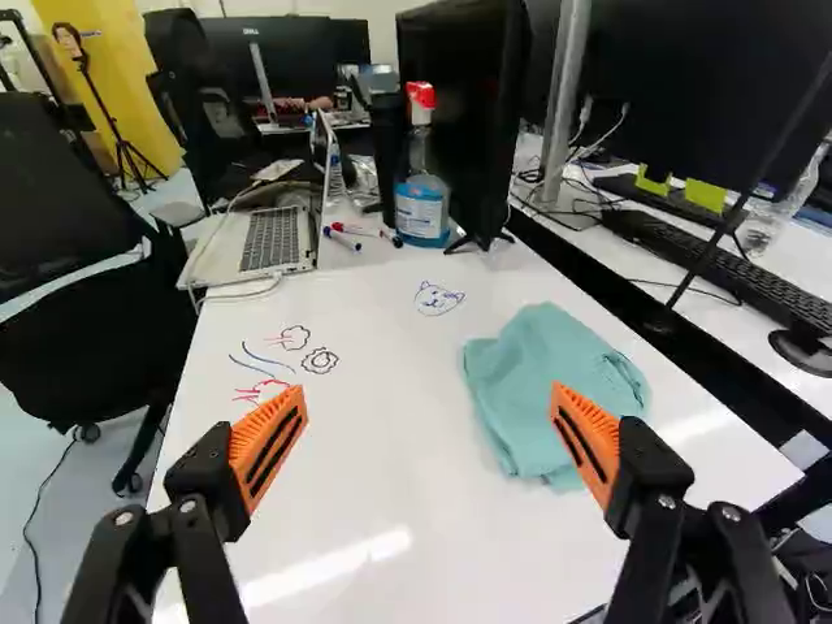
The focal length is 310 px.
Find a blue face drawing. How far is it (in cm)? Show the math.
Location: (437, 299)
Edge pixels: (415, 294), (456, 307)
Apparent size = sqrt((456 - 415)**2 + (307 - 294)**2) = 43 px
Actual size ~ 7.3 cm
Distance = focal length * actual size / apparent size = 310 * 7.3 / 43 = 52.6 cm
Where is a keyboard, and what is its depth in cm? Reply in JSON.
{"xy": [728, 271], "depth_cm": 50.6}
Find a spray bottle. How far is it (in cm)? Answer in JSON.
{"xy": [421, 182], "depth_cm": 56.9}
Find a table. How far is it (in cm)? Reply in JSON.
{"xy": [389, 481], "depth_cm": 29.3}
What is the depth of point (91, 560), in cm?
8.6
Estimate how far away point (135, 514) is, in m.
0.10
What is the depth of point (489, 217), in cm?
51.3
